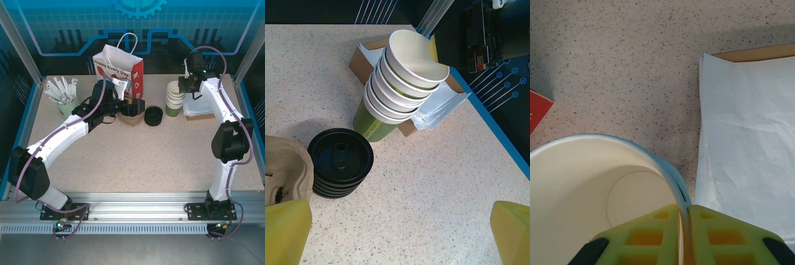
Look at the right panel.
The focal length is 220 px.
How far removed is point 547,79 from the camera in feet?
1.064

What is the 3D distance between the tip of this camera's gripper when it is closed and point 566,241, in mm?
79

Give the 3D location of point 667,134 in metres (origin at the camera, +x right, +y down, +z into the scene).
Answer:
(0.007, 0.003, 0.292)

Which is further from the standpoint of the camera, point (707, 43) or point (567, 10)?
point (567, 10)

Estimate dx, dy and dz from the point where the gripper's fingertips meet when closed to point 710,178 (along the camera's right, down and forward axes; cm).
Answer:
(3.8, 1.0, 11.9)

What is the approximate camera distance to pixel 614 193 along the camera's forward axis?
0.166 metres

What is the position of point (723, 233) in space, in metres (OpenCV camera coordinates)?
(0.020, 0.033, 0.068)

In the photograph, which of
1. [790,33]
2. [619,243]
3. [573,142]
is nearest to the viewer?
[619,243]

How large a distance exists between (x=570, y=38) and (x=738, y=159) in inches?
11.61

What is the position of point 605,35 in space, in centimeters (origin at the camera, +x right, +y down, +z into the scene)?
(-8.4, -14.3, 32.7)

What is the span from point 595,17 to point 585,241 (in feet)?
1.037

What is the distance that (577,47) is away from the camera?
0.329 metres

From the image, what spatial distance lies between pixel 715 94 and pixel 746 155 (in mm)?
75

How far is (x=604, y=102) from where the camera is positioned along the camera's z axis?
309 millimetres

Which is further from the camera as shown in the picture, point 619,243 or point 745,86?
point 745,86

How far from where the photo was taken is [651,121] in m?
0.297

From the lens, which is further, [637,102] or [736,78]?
[637,102]

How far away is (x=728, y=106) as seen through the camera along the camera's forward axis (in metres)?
0.237

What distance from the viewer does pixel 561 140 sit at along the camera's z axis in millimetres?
98

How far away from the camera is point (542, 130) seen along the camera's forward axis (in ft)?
1.022

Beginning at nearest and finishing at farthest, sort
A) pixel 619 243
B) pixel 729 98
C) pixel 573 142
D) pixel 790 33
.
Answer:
pixel 619 243
pixel 573 142
pixel 729 98
pixel 790 33

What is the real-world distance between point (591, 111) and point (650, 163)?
241 mm

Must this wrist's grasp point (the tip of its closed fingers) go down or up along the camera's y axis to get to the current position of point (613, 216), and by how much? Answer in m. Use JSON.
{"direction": "down", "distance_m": 0.029}

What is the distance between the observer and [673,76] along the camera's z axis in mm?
305

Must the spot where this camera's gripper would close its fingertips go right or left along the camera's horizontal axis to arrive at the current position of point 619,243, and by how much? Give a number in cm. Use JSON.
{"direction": "left", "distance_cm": 2.1}

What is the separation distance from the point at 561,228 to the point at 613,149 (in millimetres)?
57
